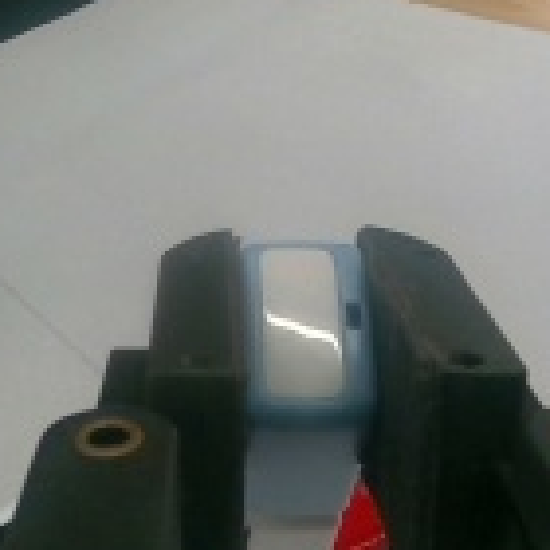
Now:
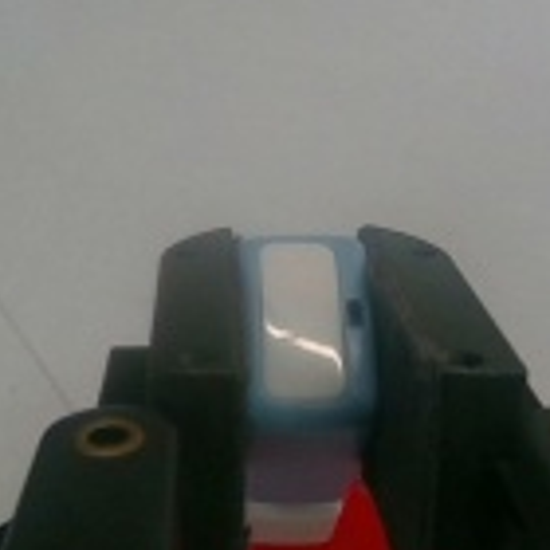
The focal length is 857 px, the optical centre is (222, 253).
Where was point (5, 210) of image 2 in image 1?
[100, 321]
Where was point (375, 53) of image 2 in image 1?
[341, 199]
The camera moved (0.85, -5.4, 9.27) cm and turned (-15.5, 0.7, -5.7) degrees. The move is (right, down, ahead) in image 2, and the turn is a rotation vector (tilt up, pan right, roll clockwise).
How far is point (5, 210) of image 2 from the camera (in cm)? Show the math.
In image 1: (100, 321)
Lens distortion: small
Corrected for the turn = (100, 321) rotated by (15.5, -0.7, 5.7) degrees = (93, 74)
Disparity in y = 74 - 210 = -136 px
Pixels from centre = 74 - 253 = -179 px
Depth = (focal length * move down - pixels from centre * move ahead) / disparity = (857 * (-5.4) - (-179) * 9.27) / (-136) = (-4627.8 - (-1659.33)) / (-136) = -2968.47 / (-136) = 21.8 cm
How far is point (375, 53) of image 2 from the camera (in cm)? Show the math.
In image 1: (341, 199)
Lens distortion: small
Corrected for the turn = (341, 199) rotated by (15.5, -0.7, 5.7) degrees = (353, -31)
Disparity in y = -31 - 53 = -84 px
Pixels from centre = -31 - 253 = -284 px
Depth = (focal length * move down - pixels from centre * move ahead) / disparity = (857 * (-5.4) - (-284) * 9.27) / (-84) = (-4627.8 - (-2632.68)) / (-84) = -1995.12 / (-84) = 23.8 cm
